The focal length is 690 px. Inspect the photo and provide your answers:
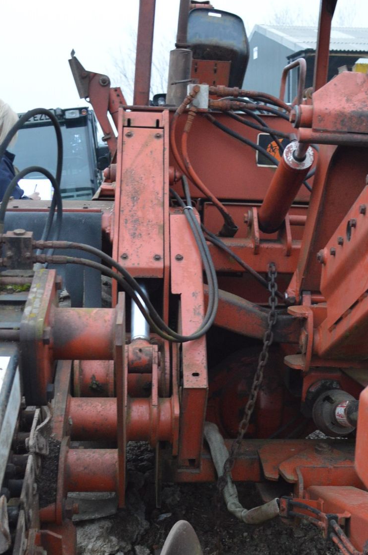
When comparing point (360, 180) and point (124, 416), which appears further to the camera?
point (360, 180)

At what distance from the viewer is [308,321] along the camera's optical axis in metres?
2.71

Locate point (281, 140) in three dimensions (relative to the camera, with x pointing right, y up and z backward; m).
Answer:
(0.54, 0.76, -3.87)

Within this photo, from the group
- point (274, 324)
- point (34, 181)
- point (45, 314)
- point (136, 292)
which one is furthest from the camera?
point (34, 181)

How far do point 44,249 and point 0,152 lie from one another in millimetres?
382

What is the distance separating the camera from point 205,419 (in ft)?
9.66

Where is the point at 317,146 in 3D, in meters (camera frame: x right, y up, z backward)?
(0.61, 0.59, -3.14)

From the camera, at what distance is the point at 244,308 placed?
2914mm

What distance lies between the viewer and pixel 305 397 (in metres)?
2.90

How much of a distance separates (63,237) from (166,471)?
44.3 inches

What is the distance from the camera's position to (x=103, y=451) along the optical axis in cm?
230

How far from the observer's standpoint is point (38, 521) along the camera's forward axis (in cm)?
190

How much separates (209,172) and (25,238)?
193cm

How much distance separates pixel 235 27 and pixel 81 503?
9.63ft

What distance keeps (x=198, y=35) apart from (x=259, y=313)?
2.16 metres

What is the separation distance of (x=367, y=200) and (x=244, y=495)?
6.67 feet

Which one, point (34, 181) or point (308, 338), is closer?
point (308, 338)

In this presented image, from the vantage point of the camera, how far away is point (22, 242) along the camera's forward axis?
6.58ft

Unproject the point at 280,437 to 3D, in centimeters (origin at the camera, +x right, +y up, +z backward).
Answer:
(49, -81, -346)

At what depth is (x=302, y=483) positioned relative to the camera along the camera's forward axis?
2661mm

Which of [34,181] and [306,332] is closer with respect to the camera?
[306,332]

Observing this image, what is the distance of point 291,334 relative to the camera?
2.89 metres

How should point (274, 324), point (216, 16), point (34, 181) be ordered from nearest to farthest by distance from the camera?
point (274, 324) < point (216, 16) < point (34, 181)
